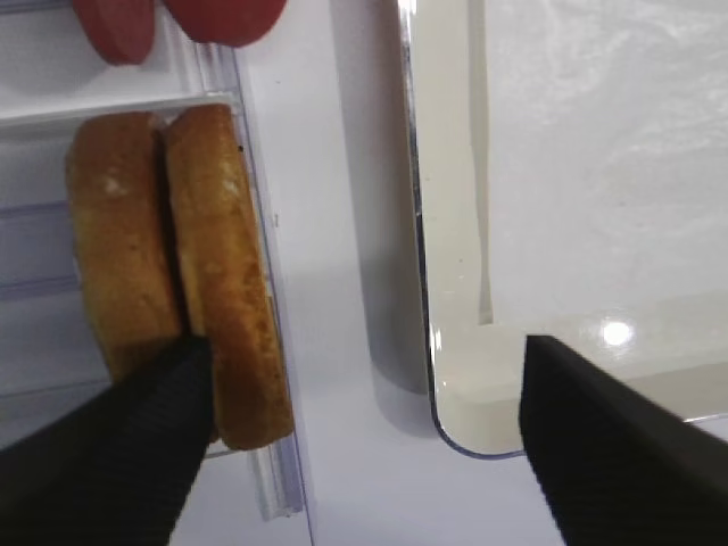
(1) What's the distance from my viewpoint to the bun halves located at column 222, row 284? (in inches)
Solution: 4.8 in
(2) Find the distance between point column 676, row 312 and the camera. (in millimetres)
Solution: 256 mm
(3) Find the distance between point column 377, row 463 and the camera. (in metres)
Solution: 0.262 m
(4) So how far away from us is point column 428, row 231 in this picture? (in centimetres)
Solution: 22.8 cm
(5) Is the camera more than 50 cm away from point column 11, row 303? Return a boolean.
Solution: False
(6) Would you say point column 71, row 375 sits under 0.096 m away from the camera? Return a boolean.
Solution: False
